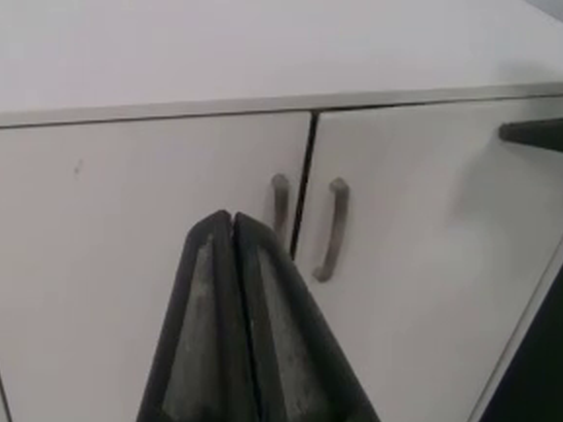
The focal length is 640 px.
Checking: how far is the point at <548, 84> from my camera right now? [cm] Looking through the camera, the point at <548, 84> is about 49.7 centimetres away.
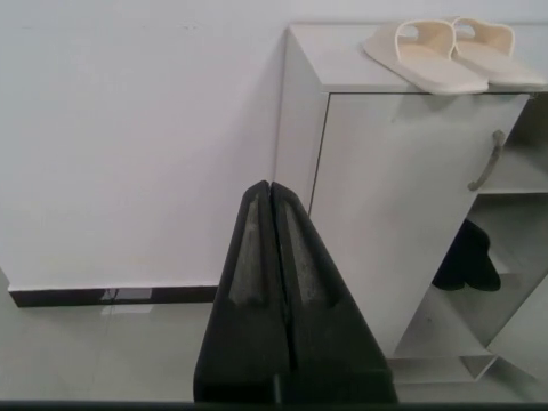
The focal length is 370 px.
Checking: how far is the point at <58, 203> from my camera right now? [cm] Looking through the camera, the point at <58, 203> is about 76.4 centimetres away.
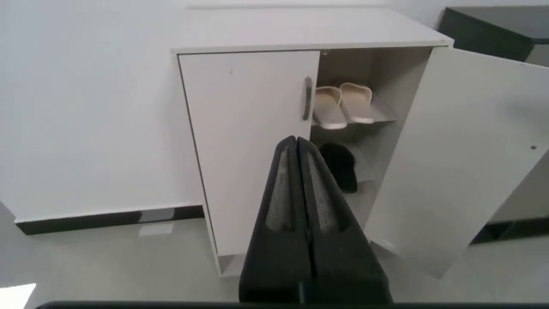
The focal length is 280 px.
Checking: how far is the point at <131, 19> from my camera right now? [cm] Looking through the camera, the point at <131, 19> is about 63.7 centimetres away.
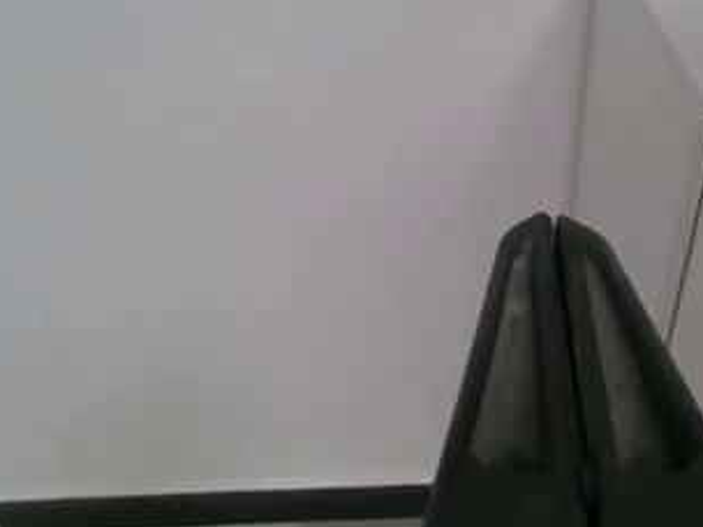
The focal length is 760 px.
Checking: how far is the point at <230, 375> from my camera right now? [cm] Looking through the camera, the point at <230, 375> is about 82.8 centimetres away.
